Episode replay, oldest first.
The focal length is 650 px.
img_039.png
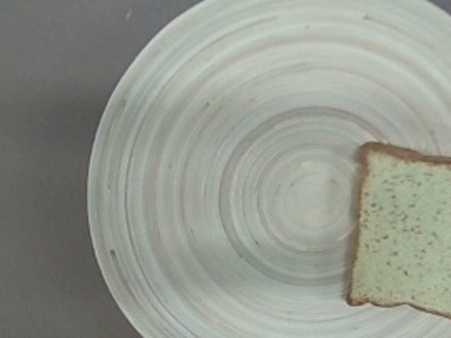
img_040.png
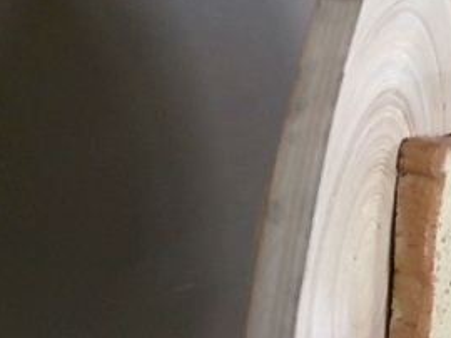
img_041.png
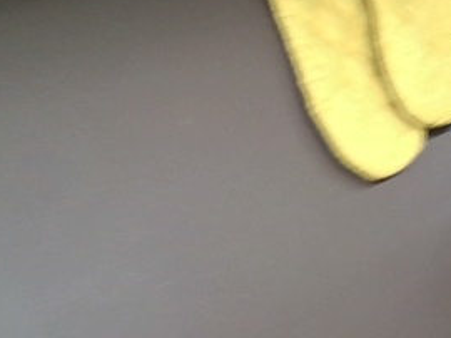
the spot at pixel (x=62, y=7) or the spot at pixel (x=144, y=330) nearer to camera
the spot at pixel (x=144, y=330)

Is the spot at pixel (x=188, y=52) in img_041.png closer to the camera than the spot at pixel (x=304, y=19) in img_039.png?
no

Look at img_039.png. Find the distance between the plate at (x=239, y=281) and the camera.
468mm

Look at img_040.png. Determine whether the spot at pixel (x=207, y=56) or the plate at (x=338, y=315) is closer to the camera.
the plate at (x=338, y=315)

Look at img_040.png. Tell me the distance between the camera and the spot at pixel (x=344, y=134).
168mm

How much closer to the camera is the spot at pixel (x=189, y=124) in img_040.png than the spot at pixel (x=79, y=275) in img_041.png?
160mm

